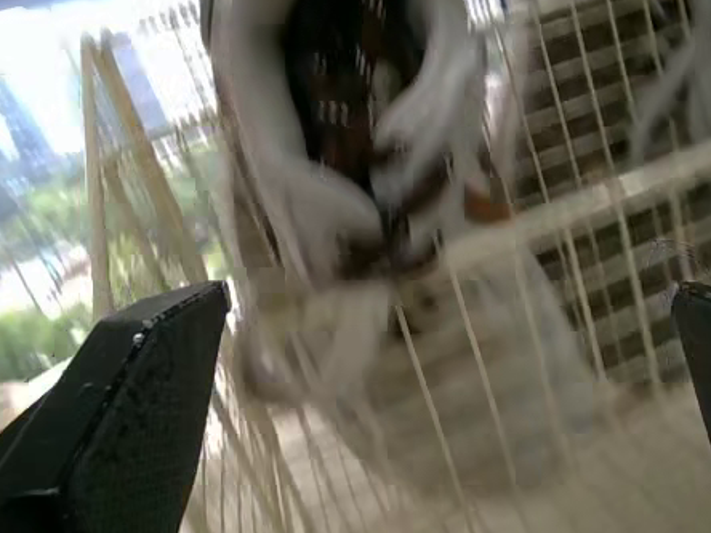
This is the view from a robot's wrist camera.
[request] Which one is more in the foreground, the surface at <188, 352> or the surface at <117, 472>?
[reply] the surface at <117, 472>
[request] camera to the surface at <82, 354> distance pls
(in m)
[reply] around 0.076 meters
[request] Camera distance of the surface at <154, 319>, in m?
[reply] around 0.080 meters
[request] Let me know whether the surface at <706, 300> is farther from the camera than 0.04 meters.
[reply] yes
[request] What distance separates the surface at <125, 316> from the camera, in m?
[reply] around 0.085 meters
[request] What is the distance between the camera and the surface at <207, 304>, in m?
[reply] around 0.097 meters
